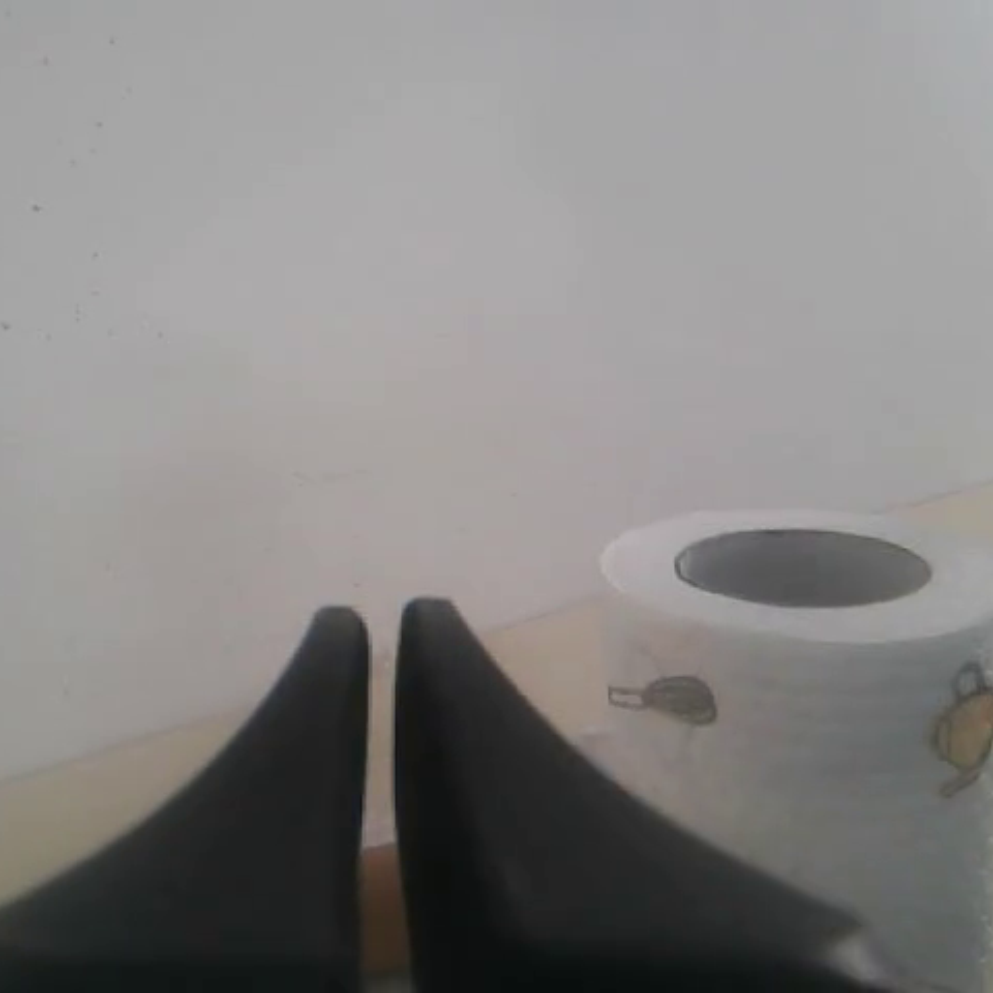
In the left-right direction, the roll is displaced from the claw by 76 mm to the right.
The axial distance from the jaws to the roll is 60 mm.
